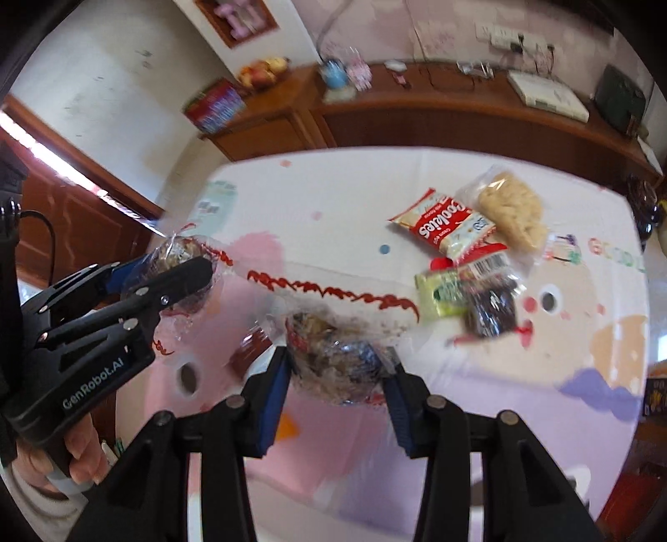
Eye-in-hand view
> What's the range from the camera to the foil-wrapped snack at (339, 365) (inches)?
about 3.8 inches
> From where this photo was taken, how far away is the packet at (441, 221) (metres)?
about 0.208 metres
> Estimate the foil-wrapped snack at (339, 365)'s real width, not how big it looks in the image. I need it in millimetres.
about 42 millimetres
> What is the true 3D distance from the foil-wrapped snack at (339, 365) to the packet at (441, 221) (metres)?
about 0.170 metres
